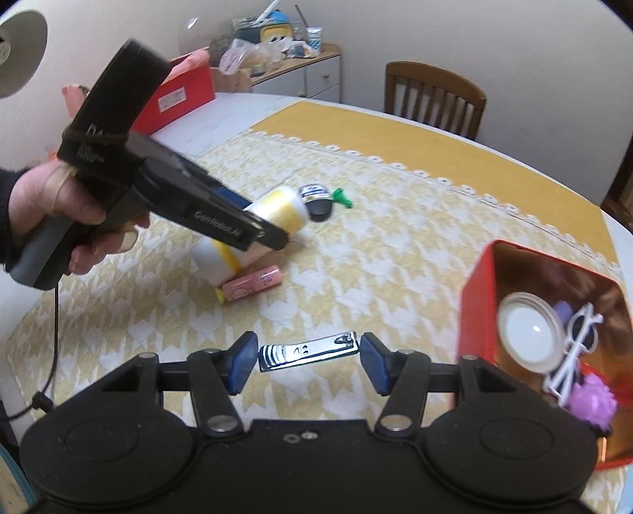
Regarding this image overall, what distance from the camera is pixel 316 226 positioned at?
31.6cm

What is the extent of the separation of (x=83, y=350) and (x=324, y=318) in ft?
0.794

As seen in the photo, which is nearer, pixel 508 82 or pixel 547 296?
pixel 547 296

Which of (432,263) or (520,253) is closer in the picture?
(520,253)

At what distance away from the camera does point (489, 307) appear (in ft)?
0.568

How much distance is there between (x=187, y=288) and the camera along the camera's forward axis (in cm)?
26.8

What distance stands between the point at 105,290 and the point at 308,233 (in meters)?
0.238

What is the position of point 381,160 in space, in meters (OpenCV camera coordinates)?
(0.105, -0.160, 0.402)

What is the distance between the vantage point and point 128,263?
292mm

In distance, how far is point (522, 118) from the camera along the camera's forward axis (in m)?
0.801

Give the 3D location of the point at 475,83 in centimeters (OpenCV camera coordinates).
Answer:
(62.4, -70.4, 81.5)

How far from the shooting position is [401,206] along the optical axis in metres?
0.334

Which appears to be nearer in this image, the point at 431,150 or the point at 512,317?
the point at 512,317

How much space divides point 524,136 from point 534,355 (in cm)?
111.3

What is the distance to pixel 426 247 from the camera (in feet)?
0.956

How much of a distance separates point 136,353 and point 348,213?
0.264m

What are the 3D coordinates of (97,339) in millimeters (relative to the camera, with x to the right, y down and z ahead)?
(-210, 69, 230)

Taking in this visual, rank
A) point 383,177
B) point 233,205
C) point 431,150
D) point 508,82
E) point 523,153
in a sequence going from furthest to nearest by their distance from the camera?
point 523,153 → point 508,82 → point 431,150 → point 383,177 → point 233,205

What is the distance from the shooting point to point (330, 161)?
401mm

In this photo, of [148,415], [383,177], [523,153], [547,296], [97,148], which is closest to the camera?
[148,415]

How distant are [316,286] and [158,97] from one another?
0.580 meters

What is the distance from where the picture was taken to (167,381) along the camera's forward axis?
0.083 meters

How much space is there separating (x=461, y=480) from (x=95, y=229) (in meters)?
0.223
